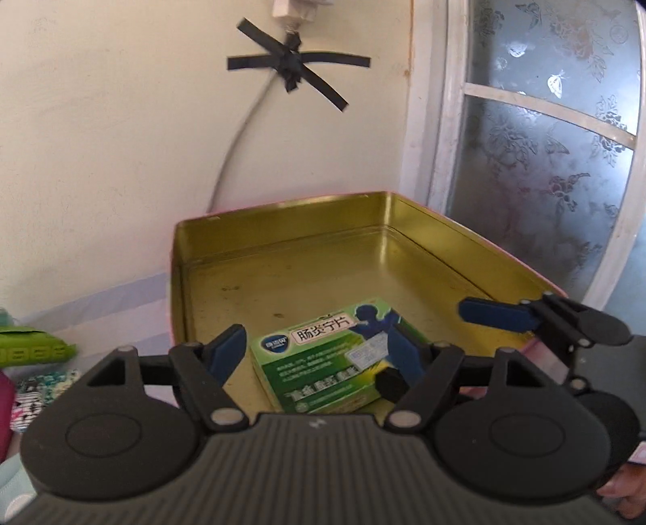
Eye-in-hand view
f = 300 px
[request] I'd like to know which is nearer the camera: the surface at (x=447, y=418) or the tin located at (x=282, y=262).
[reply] The surface at (x=447, y=418)
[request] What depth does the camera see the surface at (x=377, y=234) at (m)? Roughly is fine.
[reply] 0.45m
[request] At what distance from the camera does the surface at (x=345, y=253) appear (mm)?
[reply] 405mm
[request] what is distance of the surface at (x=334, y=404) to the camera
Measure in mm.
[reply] 174mm
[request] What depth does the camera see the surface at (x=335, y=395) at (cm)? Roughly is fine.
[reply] 18cm
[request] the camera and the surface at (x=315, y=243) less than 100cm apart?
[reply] Yes
